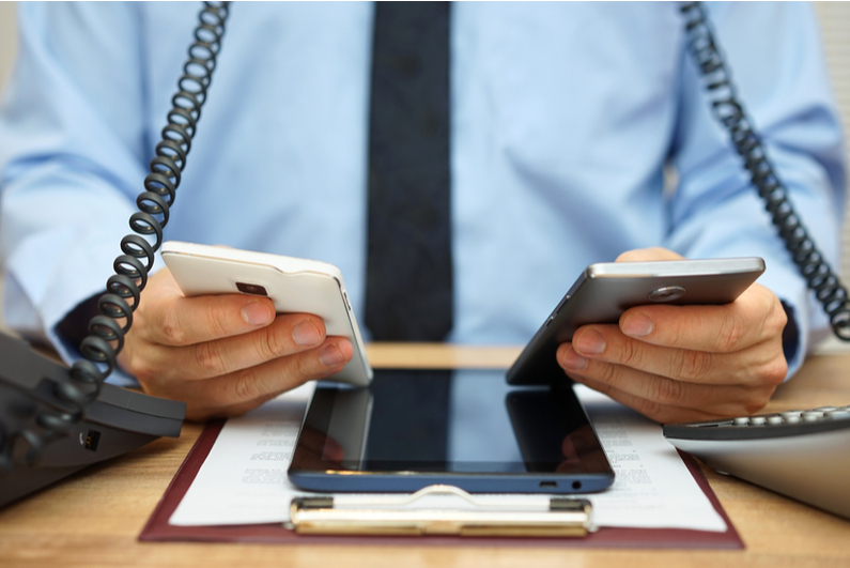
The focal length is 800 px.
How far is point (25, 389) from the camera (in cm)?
29.2
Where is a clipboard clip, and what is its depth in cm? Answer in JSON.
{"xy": [443, 515], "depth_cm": 29.6}
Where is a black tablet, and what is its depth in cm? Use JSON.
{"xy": [449, 436], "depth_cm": 36.1}
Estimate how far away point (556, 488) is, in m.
0.322
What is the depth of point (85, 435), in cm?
33.0
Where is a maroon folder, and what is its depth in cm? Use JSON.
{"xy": [289, 536], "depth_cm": 29.6}
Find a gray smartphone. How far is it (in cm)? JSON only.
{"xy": [624, 295], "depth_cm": 33.4}
